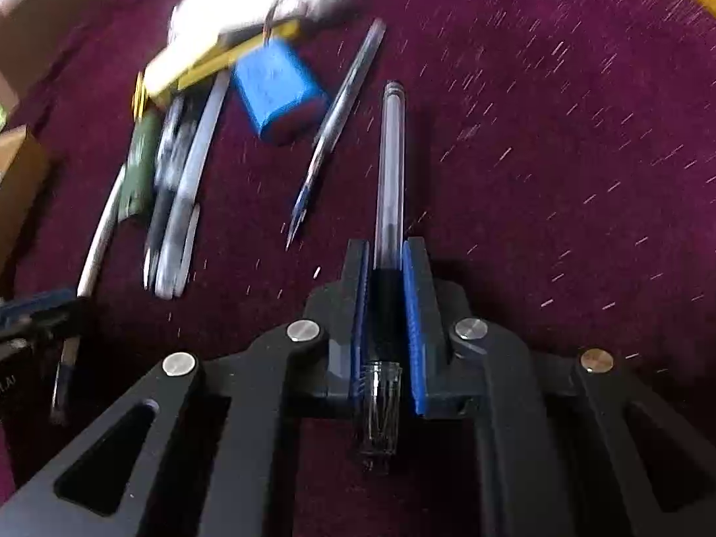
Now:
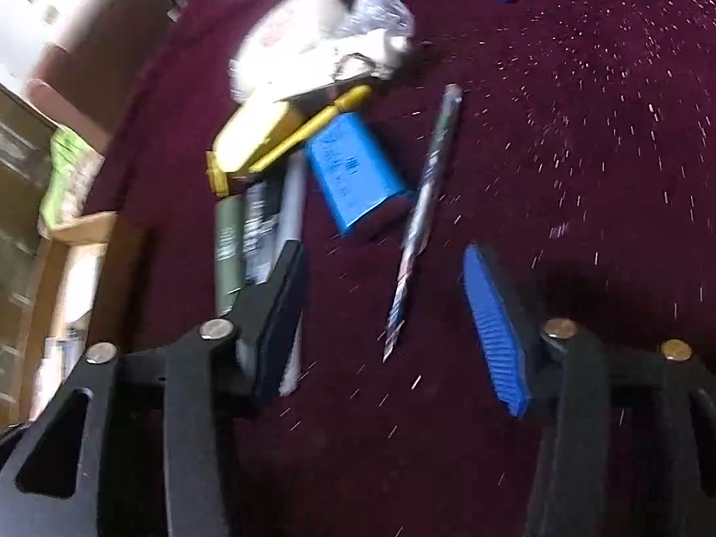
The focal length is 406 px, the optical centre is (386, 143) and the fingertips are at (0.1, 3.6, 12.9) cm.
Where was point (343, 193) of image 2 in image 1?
[261, 97]
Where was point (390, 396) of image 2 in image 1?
[288, 288]
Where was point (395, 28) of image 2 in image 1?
out of view
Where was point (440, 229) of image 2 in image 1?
[352, 132]
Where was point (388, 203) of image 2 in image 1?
[305, 104]
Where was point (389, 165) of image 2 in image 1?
[310, 78]
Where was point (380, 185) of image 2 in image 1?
[299, 89]
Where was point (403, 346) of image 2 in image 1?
[305, 236]
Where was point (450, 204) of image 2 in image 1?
[364, 113]
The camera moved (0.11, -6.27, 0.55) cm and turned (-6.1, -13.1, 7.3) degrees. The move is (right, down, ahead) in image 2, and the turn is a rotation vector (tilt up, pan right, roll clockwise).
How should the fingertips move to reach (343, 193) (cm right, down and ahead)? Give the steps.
Match in image 1: (261, 97)
Lens distortion: small
With the camera's turn undone = (261, 97) rotated by (6.1, 13.1, -7.3) degrees = (349, 66)
Shift in y = 66 − 193 = -127 px
Pixels from centre = 66 − 143 = -77 px
Depth = (focal length × move down − pixels from centre × move ahead) ÷ shift = (406 × (-6.27) − (-77) × 0.55) ÷ (-127) = (-2545.62 − (-42.35)) ÷ (-127) = -2503.27 ÷ (-127) = 19.7 cm
Right of the camera = (x − centre x) × depth ÷ focal length = (343 − 386) × 19.7 ÷ 406 = -2.1 cm
Down from the camera = (y − centre y) × depth ÷ focal length = (193 − 143) × 19.7 ÷ 406 = 2.4 cm
Offset = (right, down, depth) − fingertips = (-2.1, 2.4, 19.7) − (0.1, 3.6, 12.9) = (-2.2, -1.2, 6.8) cm
Would closing now pinch that exact spot? no
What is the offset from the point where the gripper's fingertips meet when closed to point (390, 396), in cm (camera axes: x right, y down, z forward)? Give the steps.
Match in image 1: (288, 288)
Lens distortion: too large to triangulate
Estimated depth ≈ 14.2 cm
Right of the camera ≈ 0.2 cm
Down from the camera ≈ 10.3 cm
Offset = (right, down, depth) − fingertips = (0.2, 10.3, 14.2) − (0.1, 3.6, 12.9) = (0.1, 6.7, 1.3) cm
Would closing now pinch that exact spot? no
